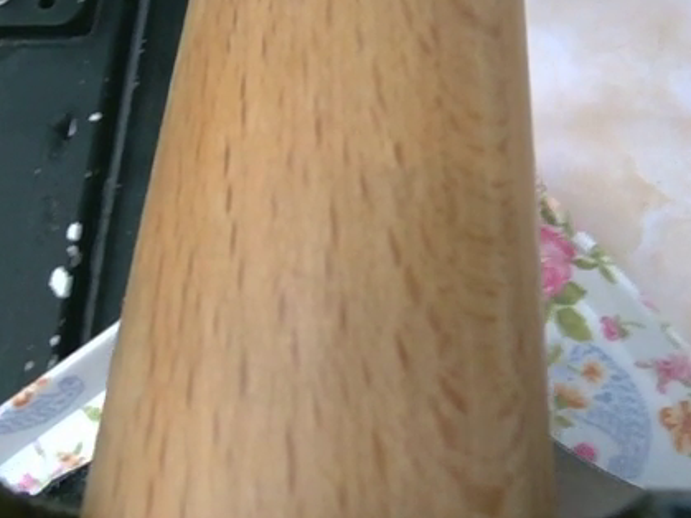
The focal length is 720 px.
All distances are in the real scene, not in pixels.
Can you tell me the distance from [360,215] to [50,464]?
194 mm

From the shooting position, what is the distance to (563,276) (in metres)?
0.221

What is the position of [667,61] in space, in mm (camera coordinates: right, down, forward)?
(112, -69, 243)

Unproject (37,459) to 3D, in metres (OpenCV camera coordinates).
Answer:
(-0.098, 0.064, 0.230)

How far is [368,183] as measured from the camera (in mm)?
77

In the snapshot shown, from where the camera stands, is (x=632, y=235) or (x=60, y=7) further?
(x=60, y=7)

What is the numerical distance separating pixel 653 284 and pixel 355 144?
173 millimetres

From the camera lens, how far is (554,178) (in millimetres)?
236

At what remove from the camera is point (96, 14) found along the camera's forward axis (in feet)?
0.921

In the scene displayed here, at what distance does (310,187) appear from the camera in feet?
0.250

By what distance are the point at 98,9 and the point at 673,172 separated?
0.223m

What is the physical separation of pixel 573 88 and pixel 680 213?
0.056 meters

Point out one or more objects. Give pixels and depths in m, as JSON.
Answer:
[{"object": "wooden rolling pin", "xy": [330, 213], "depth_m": 0.075}]

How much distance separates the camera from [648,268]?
22.4 cm

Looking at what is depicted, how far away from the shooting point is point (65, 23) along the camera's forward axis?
0.272 metres

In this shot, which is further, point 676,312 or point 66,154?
point 66,154

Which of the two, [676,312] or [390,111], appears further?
[676,312]

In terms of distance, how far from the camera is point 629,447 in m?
0.207
